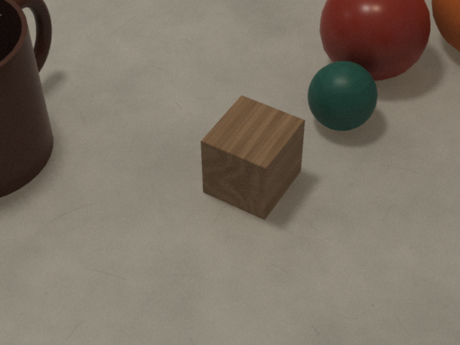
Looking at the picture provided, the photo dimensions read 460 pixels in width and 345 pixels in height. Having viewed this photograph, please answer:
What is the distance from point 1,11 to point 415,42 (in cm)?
25.0

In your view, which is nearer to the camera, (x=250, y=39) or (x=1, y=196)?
(x=1, y=196)

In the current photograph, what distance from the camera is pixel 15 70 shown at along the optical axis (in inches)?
17.42

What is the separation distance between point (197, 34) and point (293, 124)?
157 mm

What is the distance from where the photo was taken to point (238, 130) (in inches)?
18.14

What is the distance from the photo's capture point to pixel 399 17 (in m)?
0.51

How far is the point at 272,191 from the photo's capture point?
0.47m

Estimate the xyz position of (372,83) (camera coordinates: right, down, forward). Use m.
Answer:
(0.086, -0.053, 0.500)

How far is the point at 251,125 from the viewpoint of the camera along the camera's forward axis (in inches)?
18.25

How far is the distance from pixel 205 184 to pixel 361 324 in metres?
0.12

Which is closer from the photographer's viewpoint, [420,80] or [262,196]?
[262,196]

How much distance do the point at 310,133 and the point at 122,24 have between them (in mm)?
170

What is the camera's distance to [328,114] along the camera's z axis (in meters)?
0.50

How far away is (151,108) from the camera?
537 millimetres

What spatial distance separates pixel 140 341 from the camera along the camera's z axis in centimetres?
41.9

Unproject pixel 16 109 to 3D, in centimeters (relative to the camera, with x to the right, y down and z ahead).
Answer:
(-11.7, -3.5, 45.6)

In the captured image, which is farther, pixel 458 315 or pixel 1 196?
pixel 1 196
